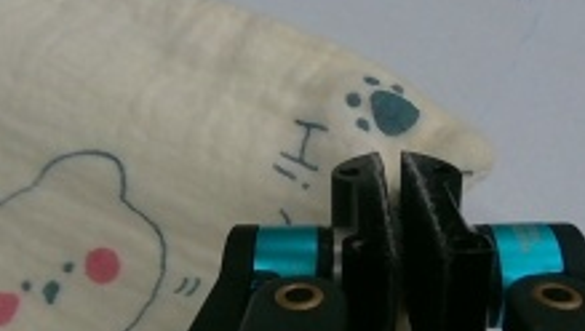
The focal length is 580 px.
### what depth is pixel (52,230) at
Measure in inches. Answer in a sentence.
Measured from the camera, pixel (52,230) is 5.1 inches away.

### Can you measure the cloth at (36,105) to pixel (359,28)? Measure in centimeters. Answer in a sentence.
The Euclidean distance from the cloth at (36,105) to pixel (359,28) measures 10.7 centimeters.

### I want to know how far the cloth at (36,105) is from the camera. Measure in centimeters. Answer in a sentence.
Measured from the camera, the cloth at (36,105) is 15.4 centimeters away.

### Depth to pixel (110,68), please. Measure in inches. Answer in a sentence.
In camera coordinates, pixel (110,68) has a depth of 6.3 inches.

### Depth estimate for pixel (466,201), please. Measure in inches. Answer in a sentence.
The estimated depth of pixel (466,201) from the camera is 6.4 inches.

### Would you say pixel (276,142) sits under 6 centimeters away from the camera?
No

